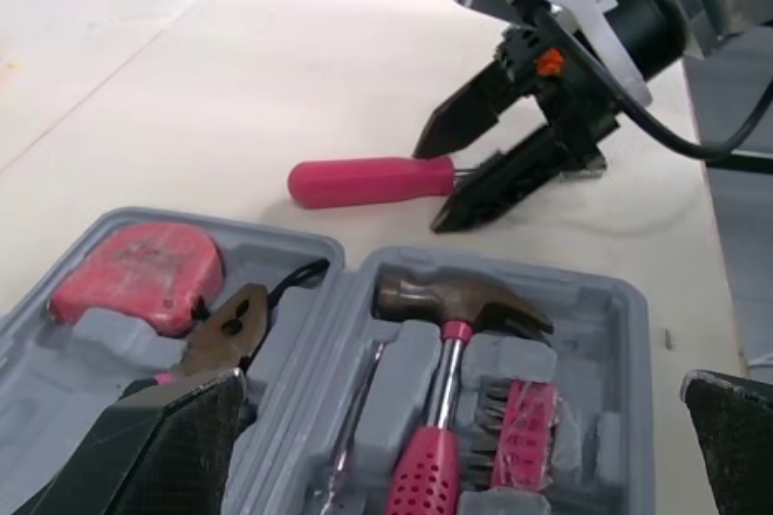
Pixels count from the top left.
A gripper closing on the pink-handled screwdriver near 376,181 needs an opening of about 22 mm.
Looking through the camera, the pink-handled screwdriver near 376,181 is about 340 mm away.
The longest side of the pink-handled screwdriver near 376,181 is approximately 89 mm.
